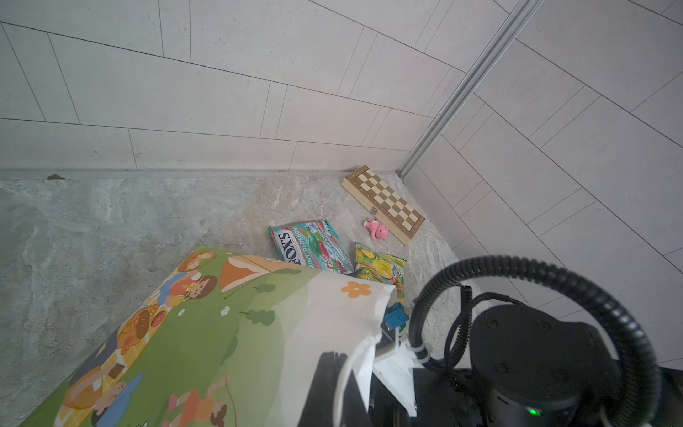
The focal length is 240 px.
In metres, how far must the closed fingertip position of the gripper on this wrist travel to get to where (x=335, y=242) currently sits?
0.460

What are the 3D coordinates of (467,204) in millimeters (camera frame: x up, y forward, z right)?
(67, 757, 438)

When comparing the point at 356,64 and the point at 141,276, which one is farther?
the point at 356,64

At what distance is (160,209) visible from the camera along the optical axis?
1.413ft

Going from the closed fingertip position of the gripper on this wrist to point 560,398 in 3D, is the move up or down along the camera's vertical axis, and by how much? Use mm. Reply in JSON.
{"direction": "down", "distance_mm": 46}

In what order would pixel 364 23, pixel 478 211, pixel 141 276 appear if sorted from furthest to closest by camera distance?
pixel 478 211, pixel 364 23, pixel 141 276

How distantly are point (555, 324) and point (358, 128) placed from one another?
596 millimetres

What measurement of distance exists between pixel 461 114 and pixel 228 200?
719mm

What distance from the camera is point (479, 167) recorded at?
28.16 inches

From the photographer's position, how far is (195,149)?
1.645 feet

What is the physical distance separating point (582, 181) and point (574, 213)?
0.233 feet

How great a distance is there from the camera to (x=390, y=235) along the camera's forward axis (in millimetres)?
650

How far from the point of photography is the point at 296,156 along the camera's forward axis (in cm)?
64.3

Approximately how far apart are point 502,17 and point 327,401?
0.857 m

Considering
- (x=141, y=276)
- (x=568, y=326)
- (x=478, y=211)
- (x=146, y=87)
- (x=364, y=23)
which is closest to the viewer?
(x=568, y=326)

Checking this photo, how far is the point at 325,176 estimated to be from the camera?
68.3cm

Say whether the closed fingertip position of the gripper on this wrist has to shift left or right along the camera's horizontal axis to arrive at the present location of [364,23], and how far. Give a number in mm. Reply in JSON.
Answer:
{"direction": "right", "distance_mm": 68}

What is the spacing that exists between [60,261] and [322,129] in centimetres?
53.0

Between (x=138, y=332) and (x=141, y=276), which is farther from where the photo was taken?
(x=141, y=276)

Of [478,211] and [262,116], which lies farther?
[478,211]

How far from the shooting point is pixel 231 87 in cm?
44.3

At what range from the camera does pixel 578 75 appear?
1.749 ft

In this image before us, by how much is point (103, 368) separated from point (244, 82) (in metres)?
0.442

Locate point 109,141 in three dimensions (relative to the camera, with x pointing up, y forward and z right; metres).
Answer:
(0.143, 0.420, -0.389)

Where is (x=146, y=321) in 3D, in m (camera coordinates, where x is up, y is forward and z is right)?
(-0.091, 0.248, -0.192)

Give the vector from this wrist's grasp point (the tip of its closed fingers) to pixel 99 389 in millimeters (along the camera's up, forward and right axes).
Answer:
(-82, 115, -203)

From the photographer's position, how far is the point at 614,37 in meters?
0.490
